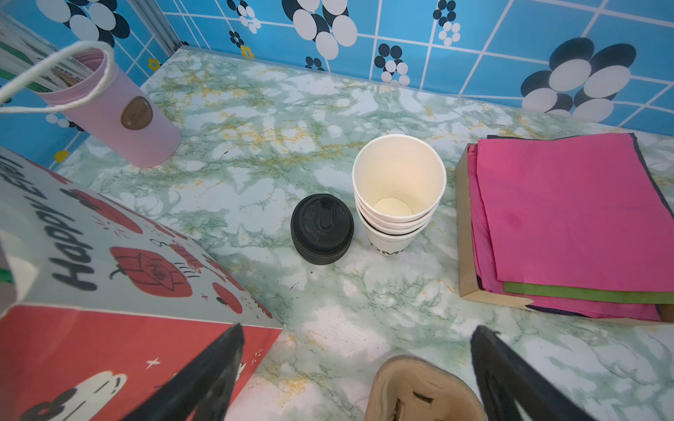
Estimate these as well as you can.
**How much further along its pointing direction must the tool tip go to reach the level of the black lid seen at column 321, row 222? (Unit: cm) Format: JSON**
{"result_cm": 21.2}

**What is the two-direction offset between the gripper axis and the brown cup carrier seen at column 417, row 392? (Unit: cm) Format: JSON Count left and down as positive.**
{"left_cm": -6.8, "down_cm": 19.7}

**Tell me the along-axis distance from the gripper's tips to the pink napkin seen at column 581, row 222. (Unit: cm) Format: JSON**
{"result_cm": 19.6}

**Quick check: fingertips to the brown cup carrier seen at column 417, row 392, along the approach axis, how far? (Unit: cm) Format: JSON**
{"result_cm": 7.8}

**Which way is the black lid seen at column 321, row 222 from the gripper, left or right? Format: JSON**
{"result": "left"}

